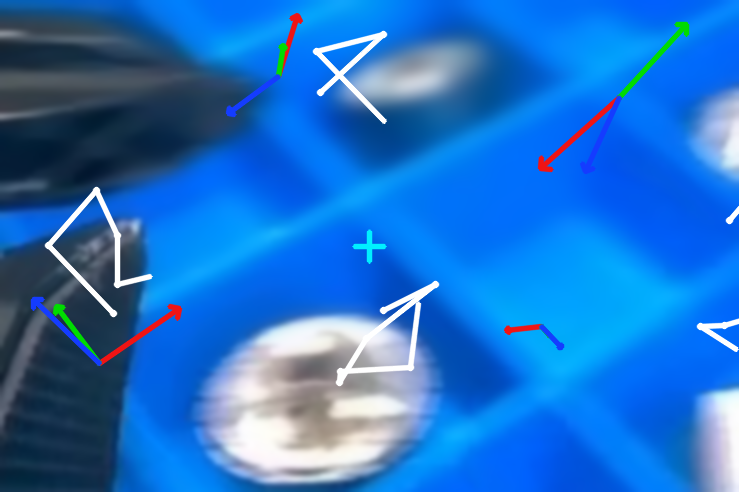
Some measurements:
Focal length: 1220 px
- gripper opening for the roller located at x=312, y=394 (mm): 40
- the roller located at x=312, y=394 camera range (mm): 197
